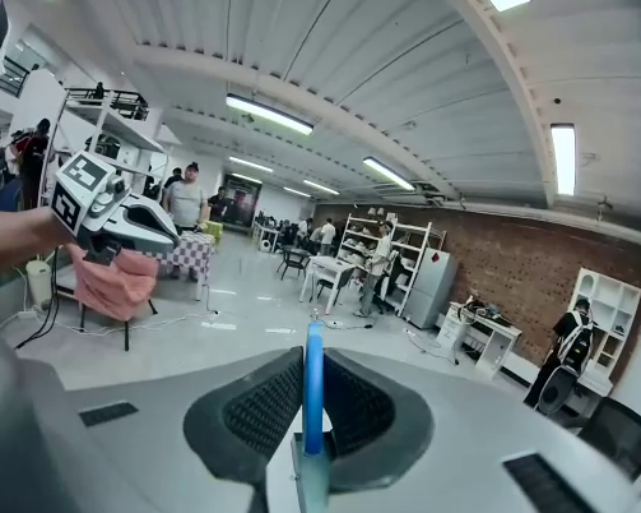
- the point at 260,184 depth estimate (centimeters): 650.1
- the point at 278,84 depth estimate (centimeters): 204.8
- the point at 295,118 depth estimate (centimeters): 245.6
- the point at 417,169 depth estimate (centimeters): 335.8
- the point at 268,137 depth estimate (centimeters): 425.7
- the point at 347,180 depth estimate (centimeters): 611.4
